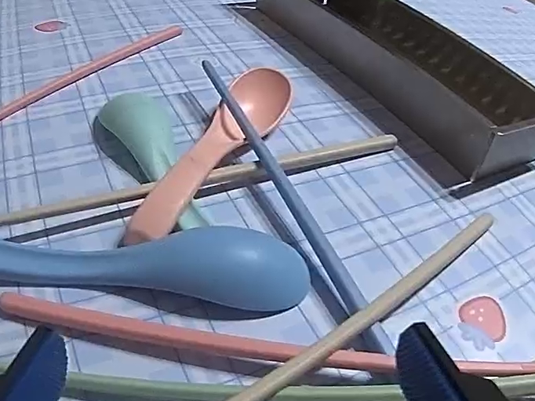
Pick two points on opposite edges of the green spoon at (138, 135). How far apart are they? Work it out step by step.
Real span: about 4.0 cm
Edges: (114, 160), (167, 107)
Span in pixels = sqrt((167 - 114)^2 + (160 - 107)^2) = 75 px
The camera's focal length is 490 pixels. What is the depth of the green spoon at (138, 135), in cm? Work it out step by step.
Distance from the camera = focal length * real span / span in pixels = 490 * 4.0 / 75 = 26.1 cm
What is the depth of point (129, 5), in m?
0.412
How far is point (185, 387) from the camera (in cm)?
14.7
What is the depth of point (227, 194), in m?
0.230
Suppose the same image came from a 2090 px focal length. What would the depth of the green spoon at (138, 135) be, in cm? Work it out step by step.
Distance from the camera = focal length * real span / span in pixels = 2090 * 4.0 / 75 = 111.5 cm
